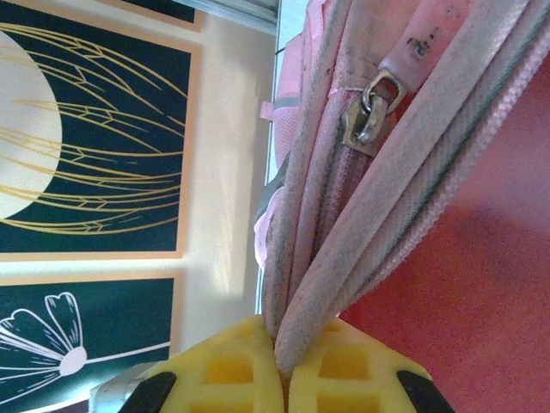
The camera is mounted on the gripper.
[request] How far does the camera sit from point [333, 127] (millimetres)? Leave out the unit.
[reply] 81
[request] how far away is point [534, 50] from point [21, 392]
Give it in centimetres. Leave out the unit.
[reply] 61.3
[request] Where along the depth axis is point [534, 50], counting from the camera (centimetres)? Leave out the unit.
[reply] 6.2
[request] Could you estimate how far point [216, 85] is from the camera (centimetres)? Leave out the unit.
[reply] 54.1
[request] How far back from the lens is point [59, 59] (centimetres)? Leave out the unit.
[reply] 43.9
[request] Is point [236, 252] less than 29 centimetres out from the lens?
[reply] No
